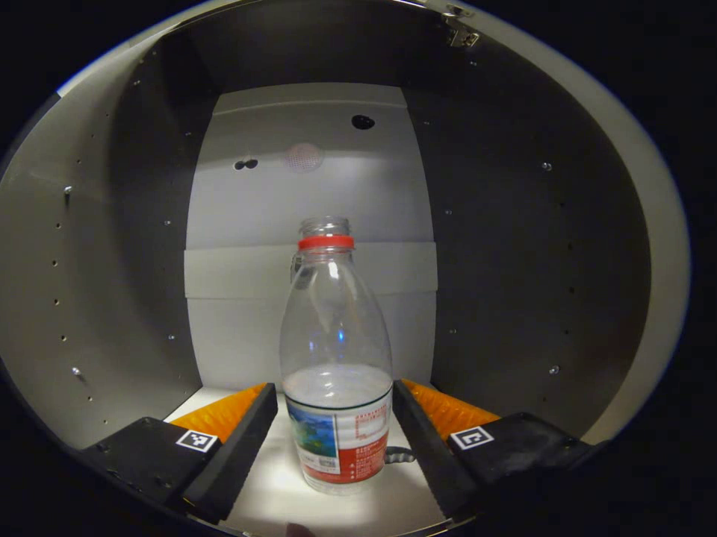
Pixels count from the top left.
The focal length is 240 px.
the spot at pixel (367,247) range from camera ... 30.2 cm
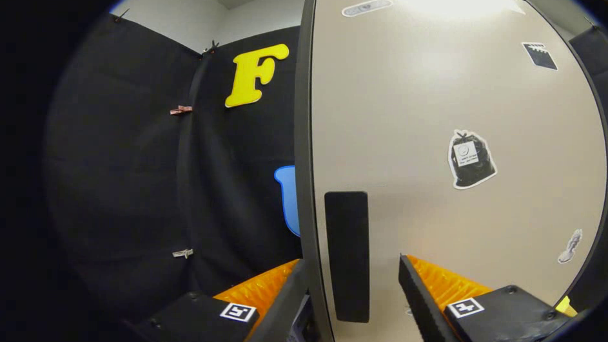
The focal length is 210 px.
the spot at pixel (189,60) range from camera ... 76.4 cm
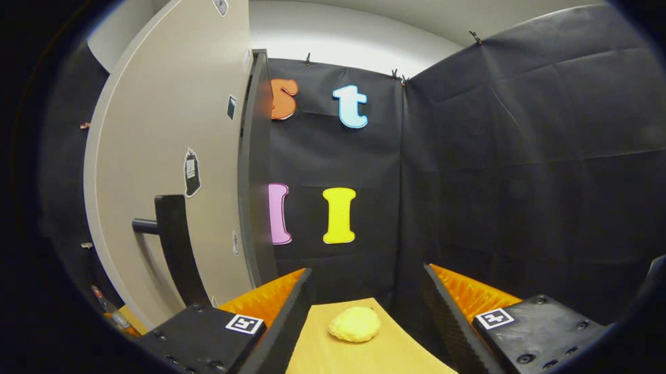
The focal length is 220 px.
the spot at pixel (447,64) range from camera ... 66.3 cm
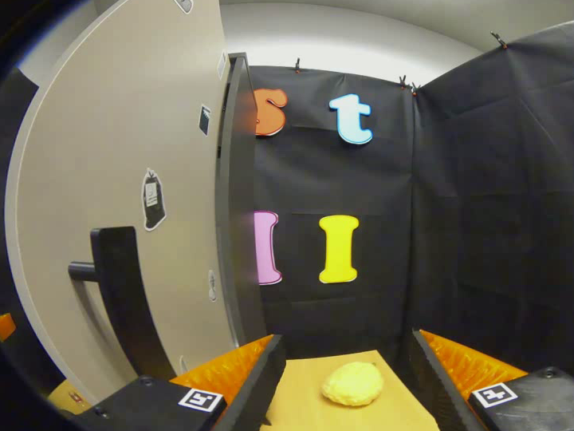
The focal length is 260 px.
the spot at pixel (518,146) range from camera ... 43.0 cm
